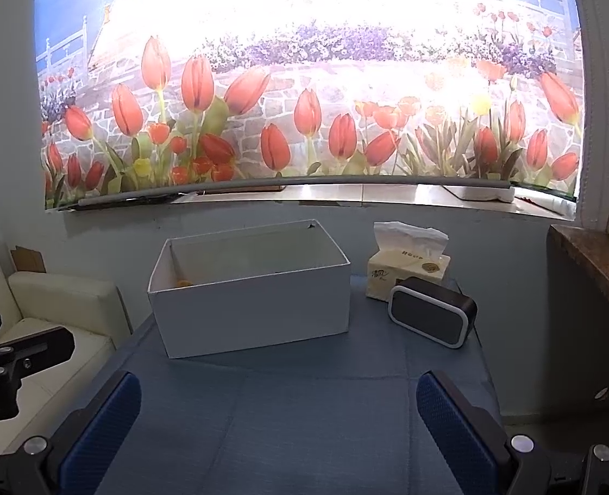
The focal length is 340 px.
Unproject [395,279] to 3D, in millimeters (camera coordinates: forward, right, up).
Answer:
(551, 155, -52)

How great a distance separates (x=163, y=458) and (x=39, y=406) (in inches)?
25.69

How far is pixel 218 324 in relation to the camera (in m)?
0.450

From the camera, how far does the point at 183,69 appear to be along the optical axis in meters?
0.629

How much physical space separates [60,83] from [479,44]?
105.0 cm

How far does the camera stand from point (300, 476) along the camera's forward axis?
0.926 feet

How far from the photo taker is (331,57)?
595 millimetres

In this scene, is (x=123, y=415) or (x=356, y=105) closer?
(x=123, y=415)

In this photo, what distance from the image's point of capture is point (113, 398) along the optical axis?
0.081 m

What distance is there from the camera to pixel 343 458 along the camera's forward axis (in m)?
0.301

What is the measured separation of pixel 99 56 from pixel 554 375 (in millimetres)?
1571

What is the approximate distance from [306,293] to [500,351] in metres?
0.670

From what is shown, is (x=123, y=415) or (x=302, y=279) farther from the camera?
(x=302, y=279)

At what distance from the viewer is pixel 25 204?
36.26 inches

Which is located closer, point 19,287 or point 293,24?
point 293,24

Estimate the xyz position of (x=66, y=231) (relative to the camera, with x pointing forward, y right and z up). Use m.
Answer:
(0.919, -0.797, 0.073)

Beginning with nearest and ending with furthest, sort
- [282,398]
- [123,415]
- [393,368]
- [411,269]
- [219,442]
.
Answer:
1. [123,415]
2. [219,442]
3. [282,398]
4. [393,368]
5. [411,269]

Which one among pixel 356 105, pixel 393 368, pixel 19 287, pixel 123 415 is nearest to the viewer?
pixel 123 415

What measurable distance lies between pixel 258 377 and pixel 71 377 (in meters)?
0.703

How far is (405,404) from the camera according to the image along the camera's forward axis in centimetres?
36.6

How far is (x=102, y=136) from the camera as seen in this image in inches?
27.79

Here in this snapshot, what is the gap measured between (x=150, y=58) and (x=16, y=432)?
981mm

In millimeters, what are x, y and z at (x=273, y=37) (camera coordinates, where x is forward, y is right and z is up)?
(587, -53, 434)
